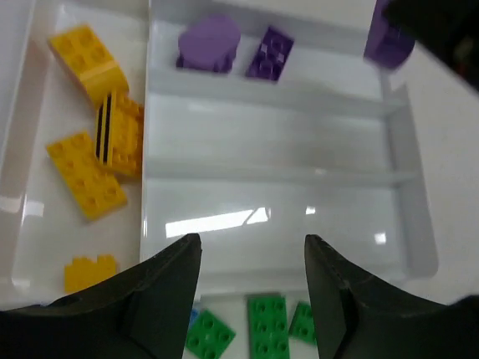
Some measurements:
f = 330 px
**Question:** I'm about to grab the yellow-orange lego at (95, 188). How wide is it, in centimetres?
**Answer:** about 2.6 cm

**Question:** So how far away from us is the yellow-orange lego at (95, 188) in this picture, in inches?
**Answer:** about 9.6 in

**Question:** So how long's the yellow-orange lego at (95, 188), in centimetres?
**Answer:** about 6.4 cm

